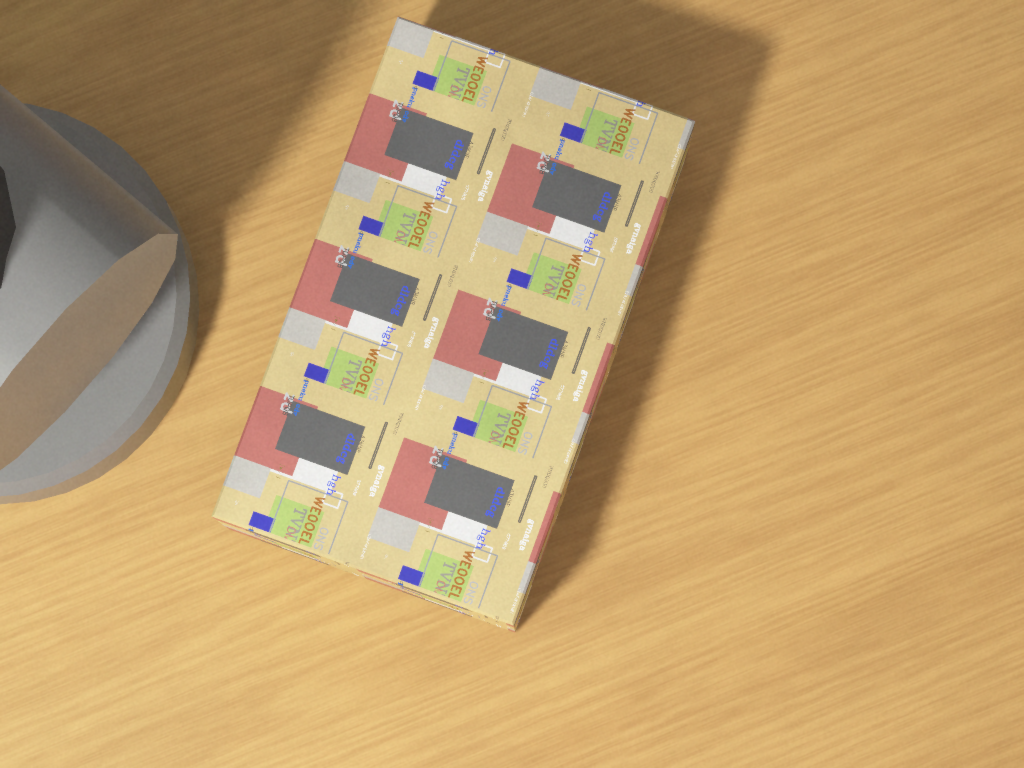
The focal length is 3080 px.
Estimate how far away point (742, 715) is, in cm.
102.1
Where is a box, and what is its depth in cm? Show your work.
Position in the image: (455, 324)
Endpoints: (362, 577), (546, 68)
Size in pixels = √((546 − 362)² + (577 − 68)²) = 541 px
True size ≈ 17.3 cm
Depth = focal length × true size / size in pixels = 3080 × 17.3 / 541 = 98.5 cm
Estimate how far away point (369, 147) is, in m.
0.988
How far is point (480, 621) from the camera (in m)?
1.026
